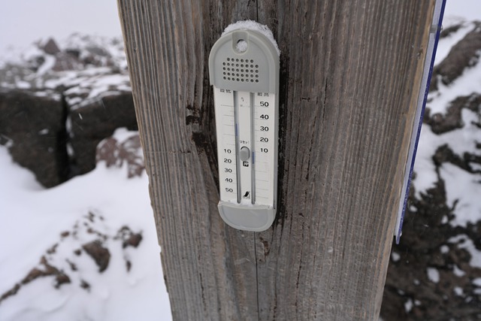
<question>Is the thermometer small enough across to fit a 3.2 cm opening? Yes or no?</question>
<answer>no</answer>
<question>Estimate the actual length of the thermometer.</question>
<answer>22.5 cm</answer>
